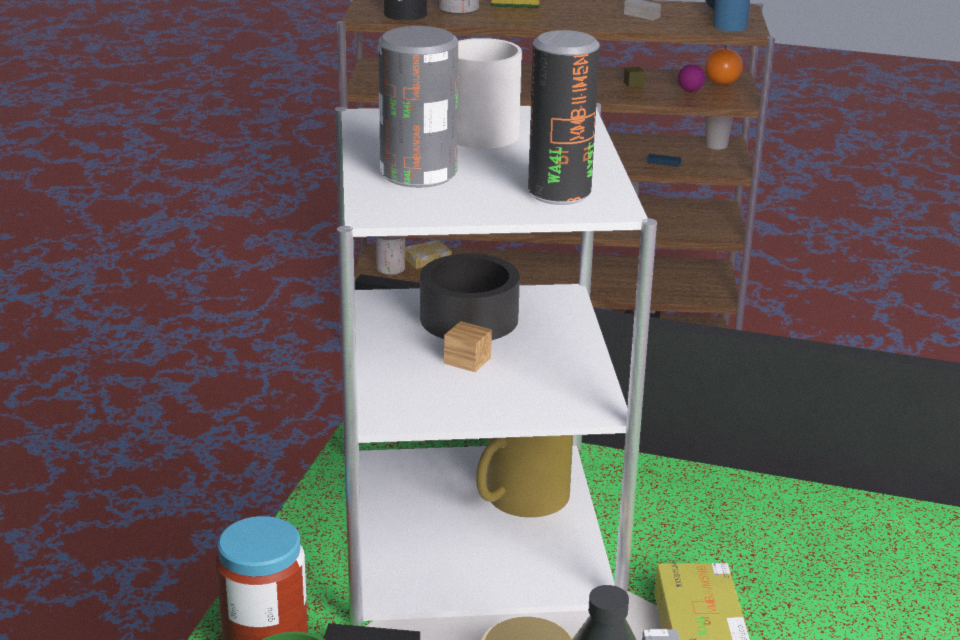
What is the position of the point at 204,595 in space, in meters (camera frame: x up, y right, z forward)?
(-0.482, -0.482, 2.592)

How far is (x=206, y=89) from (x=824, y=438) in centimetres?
366.1

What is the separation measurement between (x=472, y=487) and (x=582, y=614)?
21.9 cm

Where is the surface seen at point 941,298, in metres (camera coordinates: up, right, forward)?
(0.053, 1.136, 3.647)

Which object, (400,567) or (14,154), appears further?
(14,154)

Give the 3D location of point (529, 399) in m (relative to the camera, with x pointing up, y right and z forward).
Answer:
(-0.071, 0.044, 1.322)

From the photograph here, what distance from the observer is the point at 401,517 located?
1.49m

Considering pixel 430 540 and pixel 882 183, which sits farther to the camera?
pixel 882 183

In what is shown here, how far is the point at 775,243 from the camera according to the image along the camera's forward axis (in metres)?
3.91

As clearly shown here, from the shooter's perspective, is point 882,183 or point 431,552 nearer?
point 431,552

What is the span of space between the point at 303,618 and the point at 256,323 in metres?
2.21

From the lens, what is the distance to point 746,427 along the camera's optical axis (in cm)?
160.7

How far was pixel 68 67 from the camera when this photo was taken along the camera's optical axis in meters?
5.08

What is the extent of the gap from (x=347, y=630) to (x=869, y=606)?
1.606 feet

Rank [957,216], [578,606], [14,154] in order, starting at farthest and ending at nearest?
[14,154] > [957,216] > [578,606]

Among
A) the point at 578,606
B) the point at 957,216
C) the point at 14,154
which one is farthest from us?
the point at 14,154

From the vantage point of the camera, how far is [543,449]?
145.7cm

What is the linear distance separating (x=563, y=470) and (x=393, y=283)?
0.32 m

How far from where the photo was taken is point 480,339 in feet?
4.45

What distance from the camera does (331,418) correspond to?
10.210 feet

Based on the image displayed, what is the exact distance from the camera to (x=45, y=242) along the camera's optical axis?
3.85 metres

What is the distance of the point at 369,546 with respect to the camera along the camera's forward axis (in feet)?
4.75

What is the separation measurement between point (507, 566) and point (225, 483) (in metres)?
1.56
